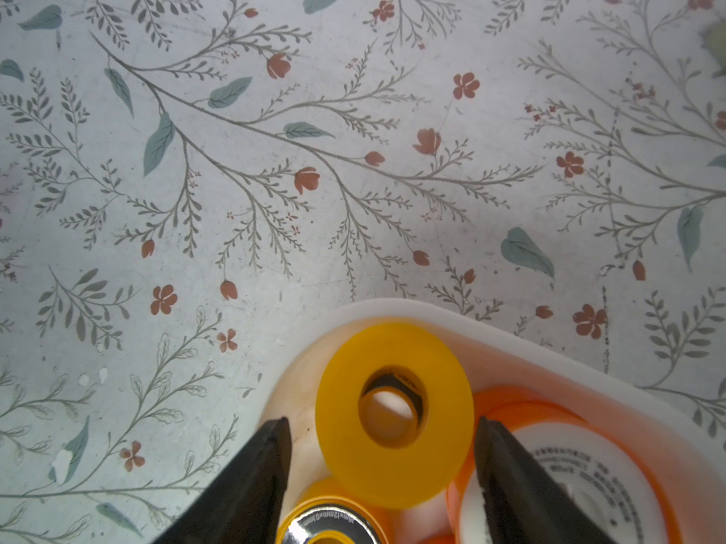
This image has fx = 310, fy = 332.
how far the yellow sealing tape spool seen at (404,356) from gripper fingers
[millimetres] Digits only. 31
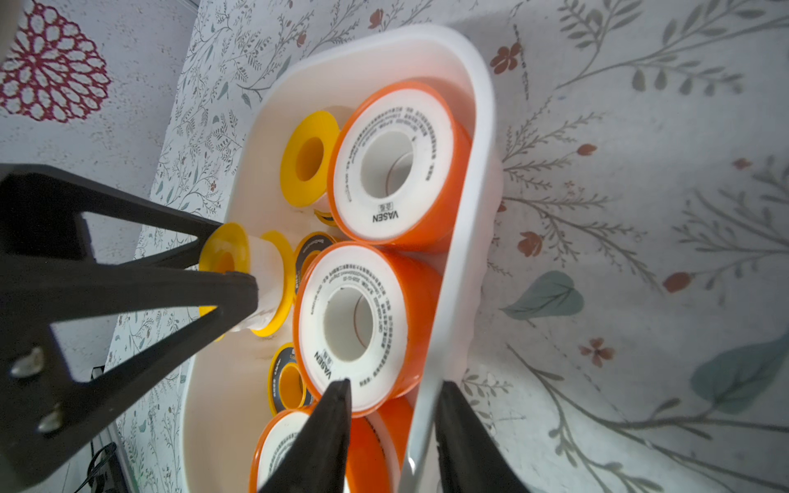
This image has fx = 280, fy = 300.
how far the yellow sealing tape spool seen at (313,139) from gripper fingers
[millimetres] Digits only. 146
